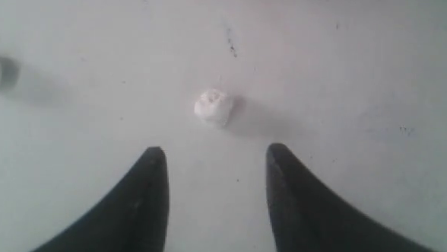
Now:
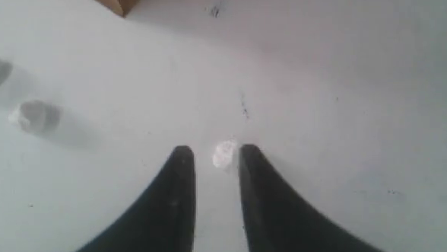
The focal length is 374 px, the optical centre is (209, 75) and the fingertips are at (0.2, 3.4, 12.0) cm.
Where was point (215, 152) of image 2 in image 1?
[198, 100]
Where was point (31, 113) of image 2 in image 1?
out of view
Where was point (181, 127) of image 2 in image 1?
[158, 74]
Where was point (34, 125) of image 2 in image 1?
out of view
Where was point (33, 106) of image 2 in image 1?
out of view
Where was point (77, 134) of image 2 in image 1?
[39, 89]
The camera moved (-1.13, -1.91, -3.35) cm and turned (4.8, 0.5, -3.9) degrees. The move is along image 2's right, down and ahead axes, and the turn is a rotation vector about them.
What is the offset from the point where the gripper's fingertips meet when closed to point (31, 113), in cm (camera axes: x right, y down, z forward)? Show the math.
Same point in image 1: out of view, so can't triangulate
Depth ≈ 22.4 cm
Right of the camera = (x - centre x) * depth / focal length = (31 - 209) * 22.4 / 374 = -10.7 cm
Down from the camera = (y - centre y) * depth / focal length = (113 - 75) * 22.4 / 374 = 2.3 cm
Offset = (right, down, depth) - fingertips = (-10.7, 2.3, 22.4) - (0.2, 3.4, 12.0) = (-10.9, -1.1, 10.4) cm
Between the fingers? no
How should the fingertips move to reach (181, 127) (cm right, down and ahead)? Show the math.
Same point in image 1: (158, 74)
Lens distortion: small
With the camera's turn undone = (158, 74) rotated by (-4.8, -0.5, 3.9) degrees = (154, 102)
Parallax in x = 154 - 181 = -27 px
Pixels from centre = 154 - 209 = -55 px
Depth = (focal length * move right - pixels from centre * move ahead) / parallax = (374 * (-1.13) - (-55) * (-3.35)) / (-27) = (-422.62 - 184.25) / (-27) = -606.87 / (-27) = 22.5 cm
Right of the camera = (x - centre x) * depth / focal length = (181 - 209) * 22.5 / 374 = -1.7 cm
Down from the camera = (y - centre y) * depth / focal length = (127 - 75) * 22.5 / 374 = 3.1 cm
Offset = (right, down, depth) - fingertips = (-1.7, 3.1, 22.5) - (0.2, 3.4, 12.0) = (-1.9, -0.3, 10.5) cm
Between the fingers? no
